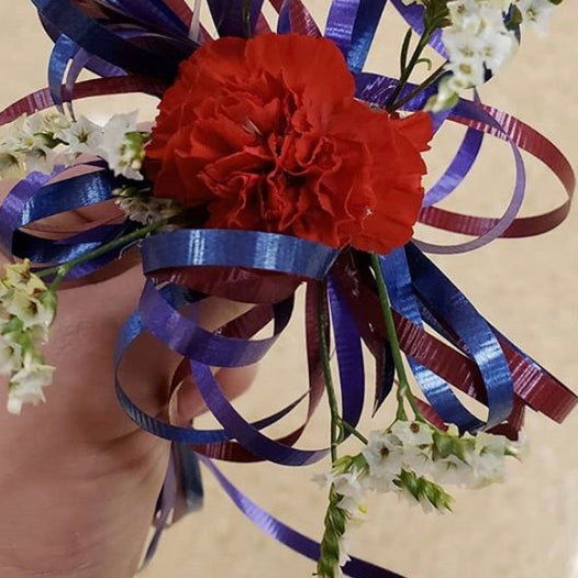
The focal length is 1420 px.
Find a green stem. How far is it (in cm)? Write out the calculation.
Pixel: (328, 371)
Edge pixels: (321, 286), (334, 462)
Size in pixels = sqrt((334 - 321)^2 + (462 - 286)^2) = 176 px
Physical size: about 4.3 cm
Depth = focal length * physical size / size in pixels = 1420 * 4.3 / 176 = 34.7 cm
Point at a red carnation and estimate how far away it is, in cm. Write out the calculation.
Pixel: (288, 146)
Edge pixels: (163, 100), (422, 195)
Size in pixels = sqrt((422 - 163)^2 + (195 - 100)^2) = 276 px
Physical size: about 6.2 cm
Depth = focal length * physical size / size in pixels = 1420 * 6.2 / 276 = 31.9 cm
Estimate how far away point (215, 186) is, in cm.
31.3
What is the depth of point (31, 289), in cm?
29.9
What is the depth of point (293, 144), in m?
0.312
